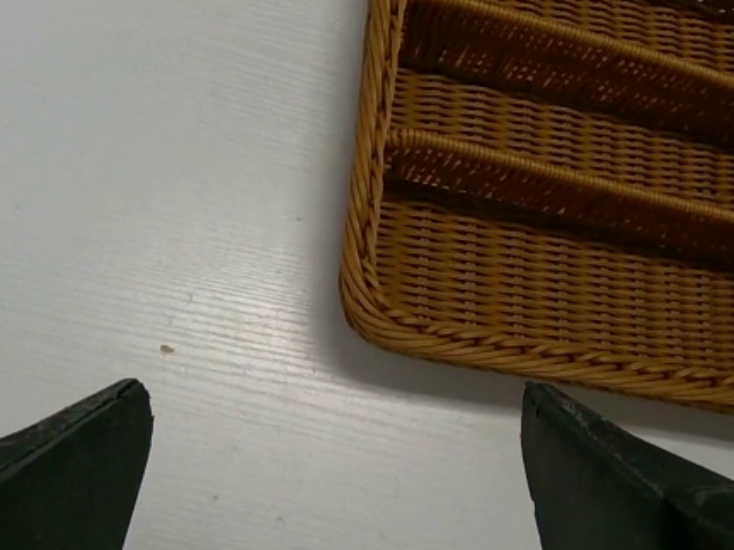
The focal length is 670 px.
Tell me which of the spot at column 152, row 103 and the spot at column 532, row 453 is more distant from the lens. the spot at column 152, row 103
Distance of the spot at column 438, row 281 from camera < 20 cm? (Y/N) N
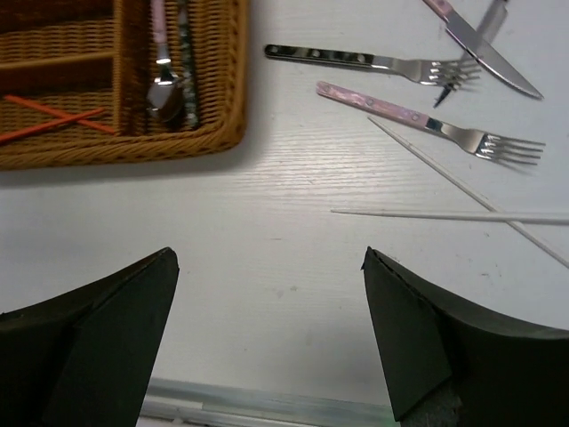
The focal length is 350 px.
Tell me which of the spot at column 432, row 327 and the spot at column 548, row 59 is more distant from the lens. the spot at column 548, row 59
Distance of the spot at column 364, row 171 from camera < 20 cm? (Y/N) N
